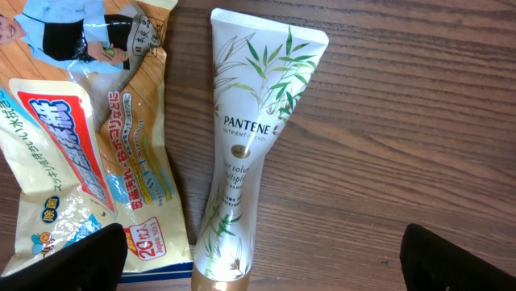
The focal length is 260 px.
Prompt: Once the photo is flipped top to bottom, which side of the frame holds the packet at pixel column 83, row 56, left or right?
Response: left

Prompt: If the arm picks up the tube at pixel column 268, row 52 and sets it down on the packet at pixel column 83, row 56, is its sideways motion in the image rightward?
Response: no

